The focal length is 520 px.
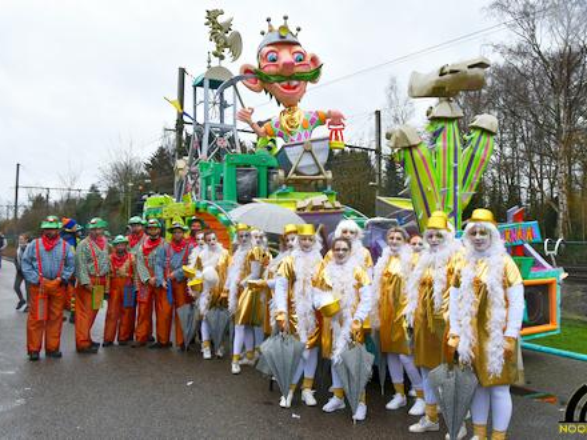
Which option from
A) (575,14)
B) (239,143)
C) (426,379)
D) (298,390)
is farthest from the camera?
(239,143)

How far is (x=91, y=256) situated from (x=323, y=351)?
4.01 metres

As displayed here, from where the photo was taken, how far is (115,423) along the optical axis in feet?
14.6

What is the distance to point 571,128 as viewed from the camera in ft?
38.1

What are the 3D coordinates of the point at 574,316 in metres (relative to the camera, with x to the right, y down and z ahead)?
(4.88, 1.68, 8.89)

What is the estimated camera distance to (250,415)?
4617 mm

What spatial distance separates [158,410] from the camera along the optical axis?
15.7 feet

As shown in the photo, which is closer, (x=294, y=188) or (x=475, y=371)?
(x=475, y=371)

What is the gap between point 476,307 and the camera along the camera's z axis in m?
3.54

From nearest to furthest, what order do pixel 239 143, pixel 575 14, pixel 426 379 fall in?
pixel 426 379 → pixel 575 14 → pixel 239 143

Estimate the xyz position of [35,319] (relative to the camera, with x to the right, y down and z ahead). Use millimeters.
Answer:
(-3345, 1288, 6765)

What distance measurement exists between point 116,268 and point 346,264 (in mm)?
4134

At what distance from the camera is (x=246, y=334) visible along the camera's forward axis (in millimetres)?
6508

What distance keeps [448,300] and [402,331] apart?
81cm

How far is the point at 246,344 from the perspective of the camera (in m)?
6.52

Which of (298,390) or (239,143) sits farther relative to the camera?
(239,143)

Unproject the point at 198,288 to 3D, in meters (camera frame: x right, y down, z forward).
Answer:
(-1.27, 0.92, 6.93)

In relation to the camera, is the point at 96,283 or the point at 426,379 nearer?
the point at 426,379

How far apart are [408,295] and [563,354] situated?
3269mm

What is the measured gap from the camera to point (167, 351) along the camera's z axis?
7.30 metres

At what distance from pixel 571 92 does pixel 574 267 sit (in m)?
4.66

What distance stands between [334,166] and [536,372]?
1818 cm

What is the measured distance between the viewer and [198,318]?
728 cm
